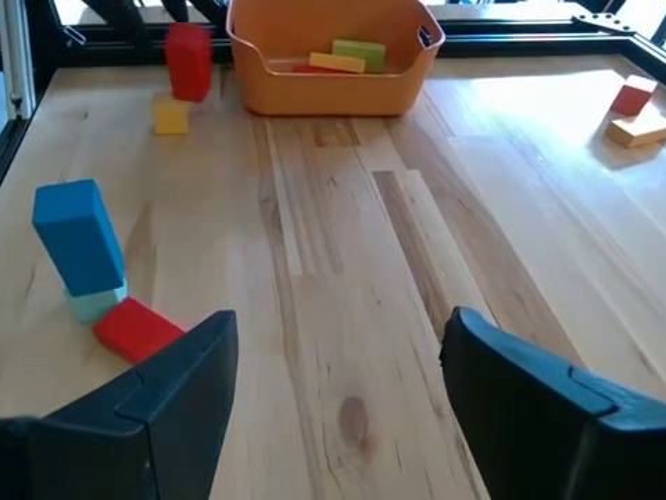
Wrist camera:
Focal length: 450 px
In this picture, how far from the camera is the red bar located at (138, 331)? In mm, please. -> Roughly 260 millimetres.
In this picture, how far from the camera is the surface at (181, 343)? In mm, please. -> Roughly 83 millimetres.
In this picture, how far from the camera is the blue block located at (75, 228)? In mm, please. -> Roughly 219 millimetres.
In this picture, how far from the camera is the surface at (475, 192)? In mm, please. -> Roughly 405 millimetres.
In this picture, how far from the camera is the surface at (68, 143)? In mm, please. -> Roughly 398 millimetres.
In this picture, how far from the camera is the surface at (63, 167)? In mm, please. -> Roughly 376 millimetres.
